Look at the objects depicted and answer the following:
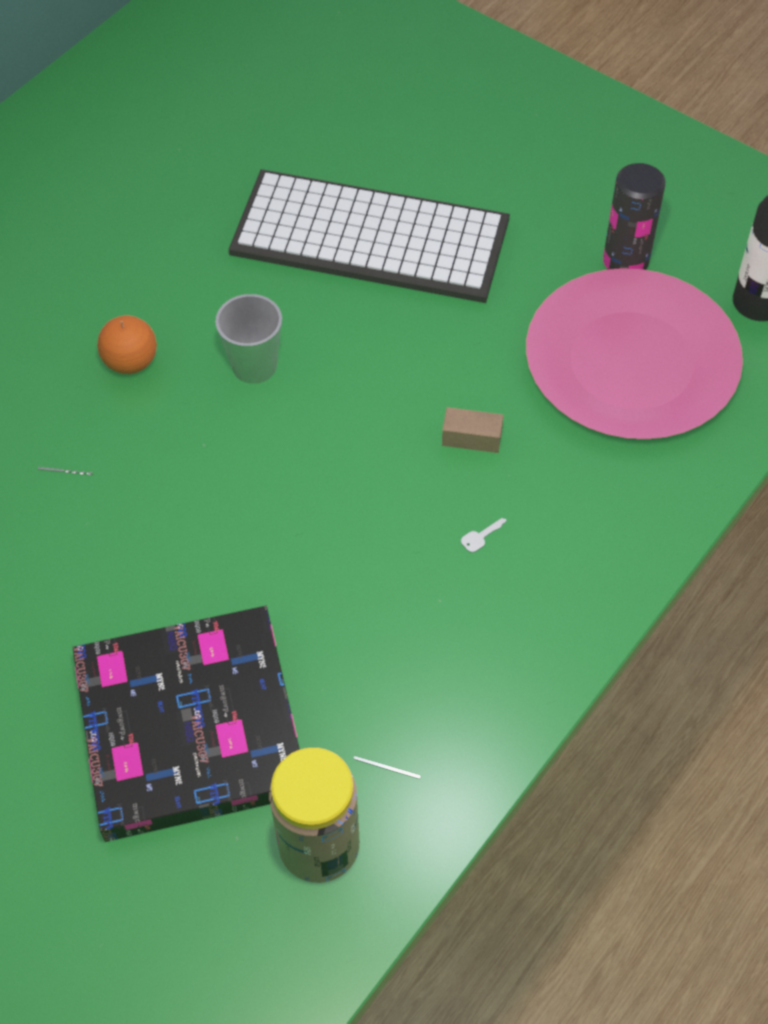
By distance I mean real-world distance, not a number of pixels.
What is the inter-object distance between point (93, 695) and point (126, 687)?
31mm

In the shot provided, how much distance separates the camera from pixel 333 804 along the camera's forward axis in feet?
4.15

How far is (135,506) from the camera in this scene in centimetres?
159.0

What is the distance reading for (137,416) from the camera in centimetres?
165.1

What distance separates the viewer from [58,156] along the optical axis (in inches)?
73.15

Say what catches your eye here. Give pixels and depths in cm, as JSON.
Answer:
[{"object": "jar", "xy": [315, 815], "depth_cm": 125.9}, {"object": "keyboard", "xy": [371, 235], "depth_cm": 176.4}]

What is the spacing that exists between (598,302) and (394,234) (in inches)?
9.73

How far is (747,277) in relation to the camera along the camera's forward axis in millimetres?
1675

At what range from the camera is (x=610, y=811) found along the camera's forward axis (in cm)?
234.9

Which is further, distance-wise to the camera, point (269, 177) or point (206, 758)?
point (269, 177)

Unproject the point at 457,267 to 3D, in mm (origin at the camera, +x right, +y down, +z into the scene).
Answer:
(83, -275, 1738)

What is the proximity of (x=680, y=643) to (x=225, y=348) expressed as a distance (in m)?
1.15

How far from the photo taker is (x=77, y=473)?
5.288ft

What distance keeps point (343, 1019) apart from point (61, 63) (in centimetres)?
123.7

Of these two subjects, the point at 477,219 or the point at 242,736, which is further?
the point at 477,219

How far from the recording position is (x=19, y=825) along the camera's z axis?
140.7 cm

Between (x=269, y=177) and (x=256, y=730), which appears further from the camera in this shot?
(x=269, y=177)

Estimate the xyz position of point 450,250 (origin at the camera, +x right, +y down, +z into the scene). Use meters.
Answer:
(0.075, -0.297, 1.751)
